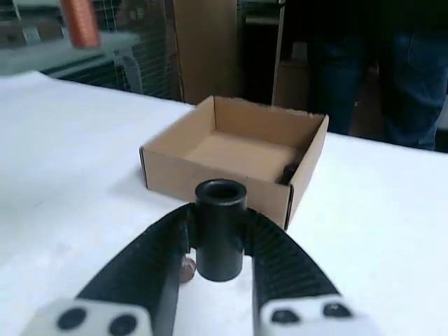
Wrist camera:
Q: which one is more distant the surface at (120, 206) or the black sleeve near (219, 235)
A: The surface at (120, 206) is the farther one.
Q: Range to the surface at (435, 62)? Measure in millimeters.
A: The depth is 800 millimeters.
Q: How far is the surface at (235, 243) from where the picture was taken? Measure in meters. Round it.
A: That's 0.13 meters.
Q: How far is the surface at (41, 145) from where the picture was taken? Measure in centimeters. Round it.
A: Approximately 41 centimeters.
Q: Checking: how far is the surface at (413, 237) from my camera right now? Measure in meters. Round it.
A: It's 0.28 meters away.
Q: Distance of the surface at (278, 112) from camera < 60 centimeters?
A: yes
